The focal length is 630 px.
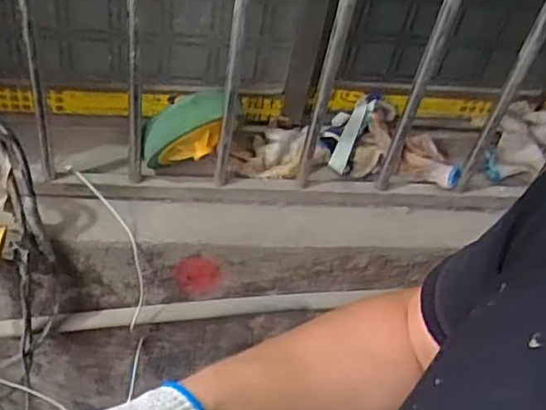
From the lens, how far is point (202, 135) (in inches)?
32.32

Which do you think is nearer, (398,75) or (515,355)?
(515,355)

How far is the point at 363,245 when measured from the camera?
2.941 ft

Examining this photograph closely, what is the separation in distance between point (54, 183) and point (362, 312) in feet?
1.703

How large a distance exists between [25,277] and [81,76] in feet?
0.980

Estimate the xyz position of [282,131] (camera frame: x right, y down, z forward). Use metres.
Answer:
(0.012, -0.107, 0.924)

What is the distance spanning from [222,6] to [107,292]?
42.8cm

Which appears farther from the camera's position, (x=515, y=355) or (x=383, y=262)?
(x=383, y=262)

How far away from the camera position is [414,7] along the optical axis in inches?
35.34

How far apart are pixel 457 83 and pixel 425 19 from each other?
0.145 m

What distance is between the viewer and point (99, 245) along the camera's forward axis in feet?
2.704

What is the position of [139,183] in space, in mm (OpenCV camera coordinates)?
(-183, -30, 853)

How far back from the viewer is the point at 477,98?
3.434ft

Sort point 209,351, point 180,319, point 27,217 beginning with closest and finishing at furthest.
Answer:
point 27,217 → point 180,319 → point 209,351

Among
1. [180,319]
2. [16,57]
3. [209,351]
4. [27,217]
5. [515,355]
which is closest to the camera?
[515,355]

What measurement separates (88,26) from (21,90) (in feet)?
0.463

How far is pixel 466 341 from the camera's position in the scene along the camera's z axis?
0.311 metres

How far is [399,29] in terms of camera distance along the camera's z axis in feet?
3.031

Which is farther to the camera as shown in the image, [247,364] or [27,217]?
[27,217]

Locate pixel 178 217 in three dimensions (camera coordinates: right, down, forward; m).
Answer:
(-0.131, 0.018, 0.867)

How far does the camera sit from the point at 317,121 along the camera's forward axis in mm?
811

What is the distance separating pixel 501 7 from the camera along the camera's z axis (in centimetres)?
93.3

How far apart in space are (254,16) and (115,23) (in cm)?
18.9
